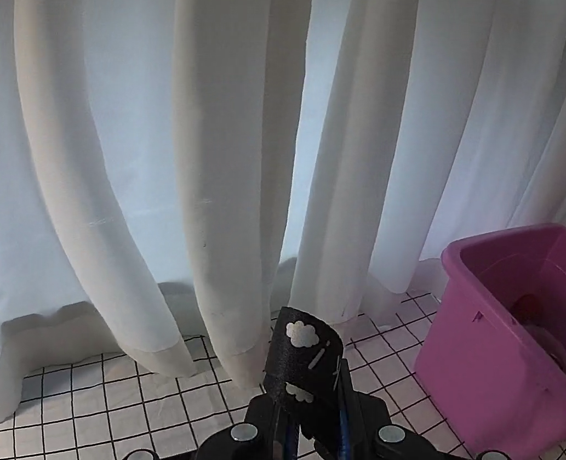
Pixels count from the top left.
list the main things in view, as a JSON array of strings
["white curtains", "pink-purple bin", "white cloth with black grid lines", "black item with white flower shapes", "black gripper fingers"]
how far away is the white curtains at (219, 148) from the camera in this shot
21.8 cm
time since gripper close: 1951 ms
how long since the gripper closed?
It's been 1951 ms since the gripper closed.
Check whether the distance from the camera to the point at (144, 302) exceeds 10 cm. (Y/N)
Y
Can you estimate how far the white curtains at (219, 148) is from the point at (326, 210)?
11.7 cm
Need to know how much deeper the point at (464, 151) is than the point at (326, 210).
9.3 cm
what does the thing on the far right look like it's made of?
It looks like it's made of plastic.
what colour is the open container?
pinkish purple
